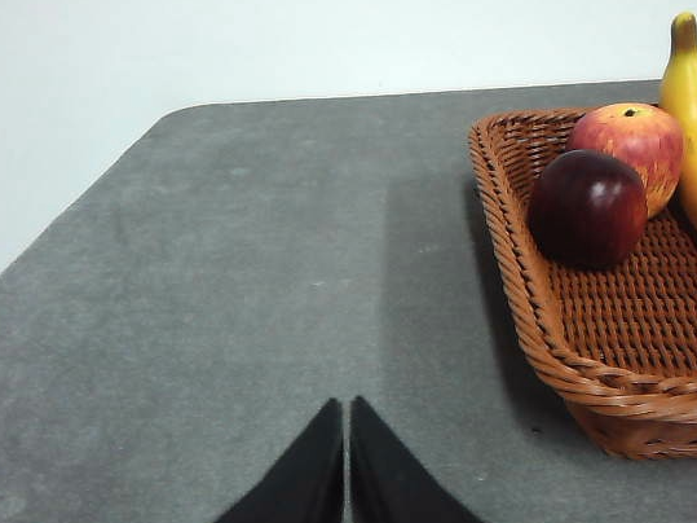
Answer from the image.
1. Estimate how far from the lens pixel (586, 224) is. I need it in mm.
320 mm
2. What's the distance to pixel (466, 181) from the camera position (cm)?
48.5 cm
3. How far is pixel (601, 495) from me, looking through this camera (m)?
0.232 m
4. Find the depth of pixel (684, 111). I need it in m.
0.373 m
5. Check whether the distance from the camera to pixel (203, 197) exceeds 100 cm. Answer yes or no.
No
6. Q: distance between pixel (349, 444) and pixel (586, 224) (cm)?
17.4 cm
